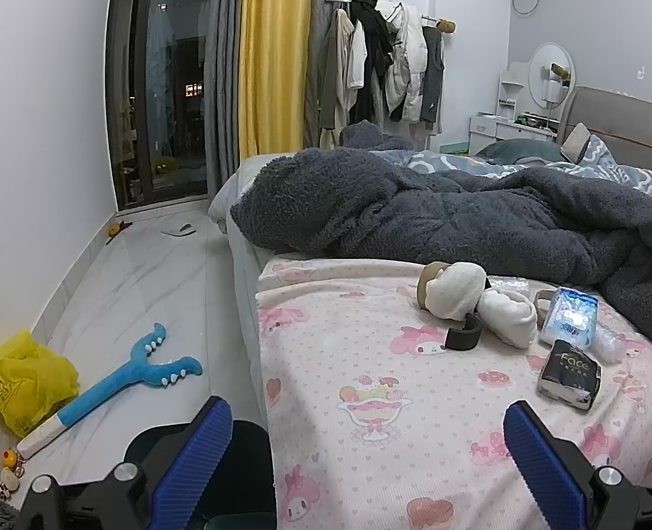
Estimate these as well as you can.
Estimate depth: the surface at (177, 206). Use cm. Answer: 216.7
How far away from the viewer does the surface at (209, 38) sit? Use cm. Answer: 157.9
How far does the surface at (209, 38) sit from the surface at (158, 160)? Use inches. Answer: 38.8
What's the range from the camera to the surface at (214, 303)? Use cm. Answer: 118.8
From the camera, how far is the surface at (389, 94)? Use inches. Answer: 81.1
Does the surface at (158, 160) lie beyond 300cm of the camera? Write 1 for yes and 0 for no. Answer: 0
